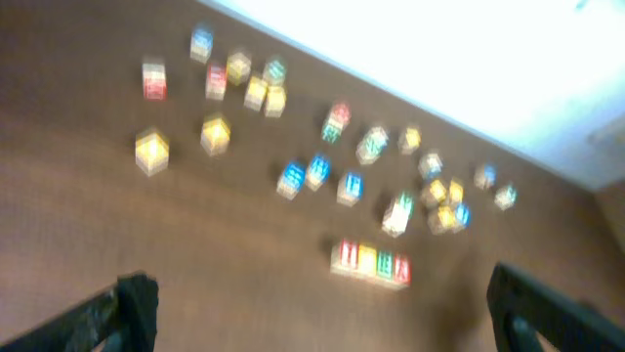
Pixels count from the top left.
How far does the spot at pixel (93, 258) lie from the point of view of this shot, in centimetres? 34.9 centimetres
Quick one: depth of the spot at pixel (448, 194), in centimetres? 65.0 centimetres
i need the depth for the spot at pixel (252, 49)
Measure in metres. 0.641 metres
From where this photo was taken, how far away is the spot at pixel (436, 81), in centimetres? 76.0 centimetres
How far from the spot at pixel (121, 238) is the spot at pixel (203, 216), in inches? 3.8 inches
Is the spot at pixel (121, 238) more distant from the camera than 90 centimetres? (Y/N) N
